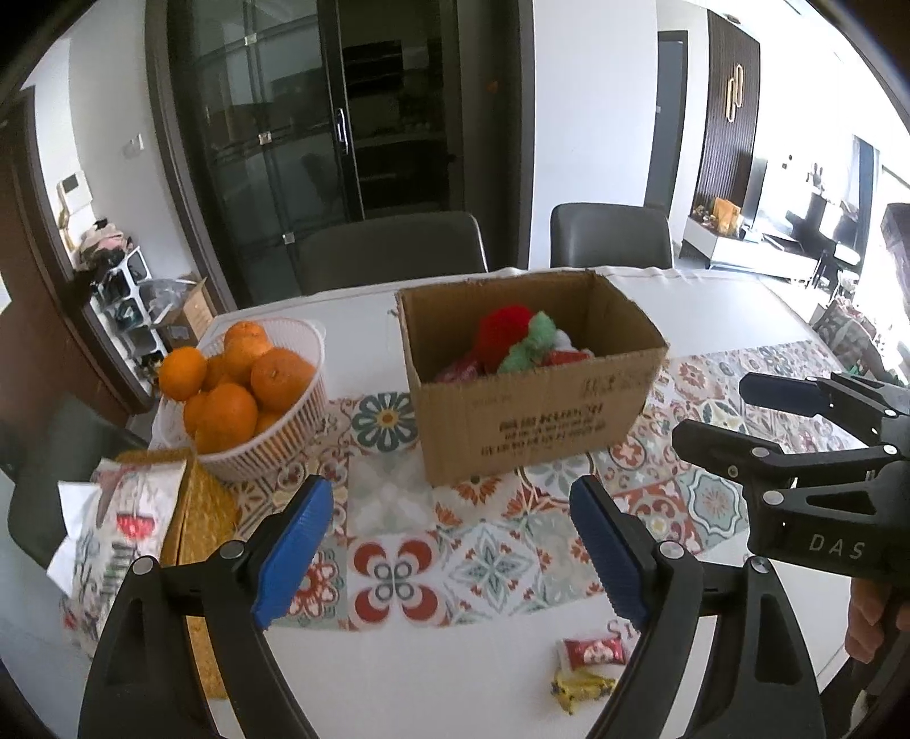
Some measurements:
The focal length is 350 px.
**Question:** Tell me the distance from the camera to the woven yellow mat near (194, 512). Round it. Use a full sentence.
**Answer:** The woven yellow mat appears at a camera distance of 10 inches.

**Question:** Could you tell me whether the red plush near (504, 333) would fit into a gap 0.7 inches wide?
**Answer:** no

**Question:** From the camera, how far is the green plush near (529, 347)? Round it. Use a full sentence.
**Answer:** In this image, the depth of the green plush near (529, 347) is roughly 13 inches.

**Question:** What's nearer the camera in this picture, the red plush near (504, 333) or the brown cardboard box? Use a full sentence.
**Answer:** Between the red plush near (504, 333) and the brown cardboard box, the one closer to the camera is the brown cardboard box.

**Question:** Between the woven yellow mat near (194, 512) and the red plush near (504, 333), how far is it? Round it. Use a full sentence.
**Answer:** The distance of the red plush near (504, 333) from the woven yellow mat is about 14 inches.

